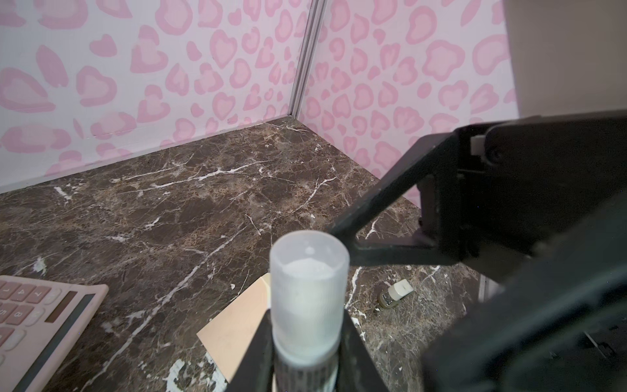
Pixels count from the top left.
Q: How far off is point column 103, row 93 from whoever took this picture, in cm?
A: about 40.0 cm
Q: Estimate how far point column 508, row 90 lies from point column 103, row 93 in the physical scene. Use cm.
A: about 82.6 cm
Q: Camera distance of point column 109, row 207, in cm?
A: about 37.7 cm
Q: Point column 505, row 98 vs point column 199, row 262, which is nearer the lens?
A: point column 199, row 262
